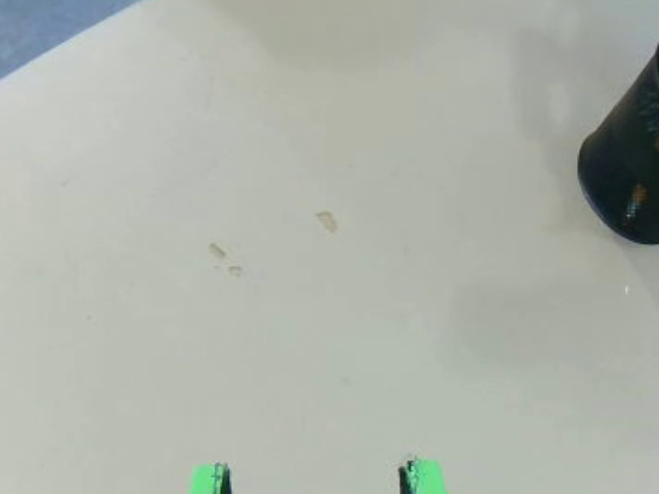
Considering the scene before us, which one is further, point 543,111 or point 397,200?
point 543,111

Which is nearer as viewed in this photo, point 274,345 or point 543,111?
point 274,345

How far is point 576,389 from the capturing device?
32.8cm

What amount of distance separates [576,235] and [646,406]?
102 millimetres

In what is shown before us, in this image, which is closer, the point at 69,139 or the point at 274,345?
the point at 274,345

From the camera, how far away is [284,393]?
1.024 feet

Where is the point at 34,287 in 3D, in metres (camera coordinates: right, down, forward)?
(-0.150, 0.018, 0.319)

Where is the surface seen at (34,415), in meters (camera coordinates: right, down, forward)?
(-0.142, 0.079, 0.294)

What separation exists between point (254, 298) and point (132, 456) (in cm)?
9.7

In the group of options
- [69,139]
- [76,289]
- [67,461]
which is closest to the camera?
[67,461]

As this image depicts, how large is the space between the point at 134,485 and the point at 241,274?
0.381 ft

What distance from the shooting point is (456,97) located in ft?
1.279

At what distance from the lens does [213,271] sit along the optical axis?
1.089ft

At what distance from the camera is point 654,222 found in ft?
1.139

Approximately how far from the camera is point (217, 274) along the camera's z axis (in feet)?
1.088

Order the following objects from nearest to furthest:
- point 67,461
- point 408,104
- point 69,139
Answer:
point 67,461
point 69,139
point 408,104

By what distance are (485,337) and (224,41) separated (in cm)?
22.8

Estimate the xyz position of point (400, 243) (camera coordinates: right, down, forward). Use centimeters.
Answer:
(3.7, -0.2, 34.9)

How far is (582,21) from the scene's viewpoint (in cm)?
43.0

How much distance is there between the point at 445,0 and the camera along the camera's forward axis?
1.380 feet

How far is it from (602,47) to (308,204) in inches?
9.49

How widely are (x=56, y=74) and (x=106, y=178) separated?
82 mm

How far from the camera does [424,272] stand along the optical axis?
0.344 metres
